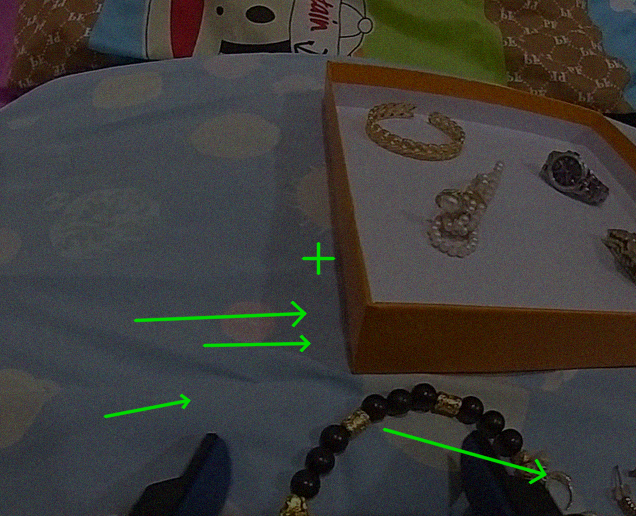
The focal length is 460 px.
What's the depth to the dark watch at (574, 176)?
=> Around 0.235 m
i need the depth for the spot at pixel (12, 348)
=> Around 0.136 m
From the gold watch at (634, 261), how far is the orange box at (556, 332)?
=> Around 0.100 m
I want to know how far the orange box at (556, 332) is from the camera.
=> Around 0.127 m
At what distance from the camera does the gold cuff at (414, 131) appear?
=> Around 0.268 m
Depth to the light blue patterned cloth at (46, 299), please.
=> Around 0.154 m
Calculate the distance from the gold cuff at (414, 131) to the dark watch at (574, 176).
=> Around 0.101 m
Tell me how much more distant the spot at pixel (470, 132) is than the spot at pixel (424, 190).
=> Around 0.060 m
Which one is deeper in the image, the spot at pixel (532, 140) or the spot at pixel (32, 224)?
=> The spot at pixel (532, 140)
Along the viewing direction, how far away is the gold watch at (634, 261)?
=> Around 0.183 m
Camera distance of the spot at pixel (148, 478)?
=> Around 0.110 m
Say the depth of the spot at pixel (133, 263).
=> Around 0.171 m
